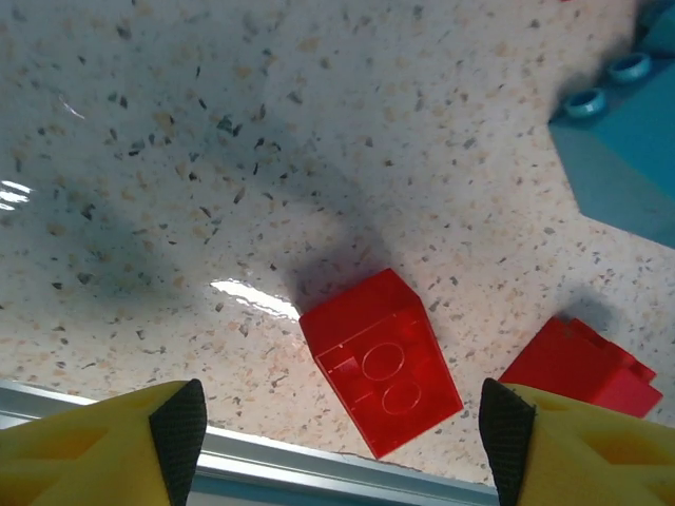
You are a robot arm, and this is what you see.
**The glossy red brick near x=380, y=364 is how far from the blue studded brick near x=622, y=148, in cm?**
Roughly 8.7 centimetres.

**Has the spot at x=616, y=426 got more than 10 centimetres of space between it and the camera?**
No

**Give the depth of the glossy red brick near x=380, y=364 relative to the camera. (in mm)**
Depth: 113 millimetres.

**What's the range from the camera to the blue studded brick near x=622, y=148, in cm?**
About 10.8 centimetres.

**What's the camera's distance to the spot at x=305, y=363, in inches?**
Somewhere near 5.2 inches.

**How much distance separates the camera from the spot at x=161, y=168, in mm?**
Depth: 99 millimetres.

